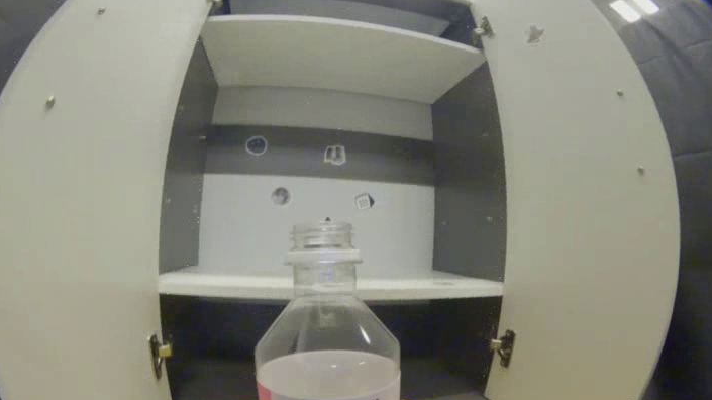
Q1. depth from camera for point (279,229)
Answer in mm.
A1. That's 516 millimeters.

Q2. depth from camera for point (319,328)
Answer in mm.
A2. Roughly 104 millimeters from the viewpoint.

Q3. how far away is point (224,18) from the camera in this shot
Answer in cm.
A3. Roughly 34.2 centimeters from the viewpoint.

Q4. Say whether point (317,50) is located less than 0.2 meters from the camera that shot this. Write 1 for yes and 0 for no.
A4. 0

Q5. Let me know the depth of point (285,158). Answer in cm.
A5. Somewhere near 53.6 centimeters.

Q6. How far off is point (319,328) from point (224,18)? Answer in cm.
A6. It comes to 43.6 centimeters.

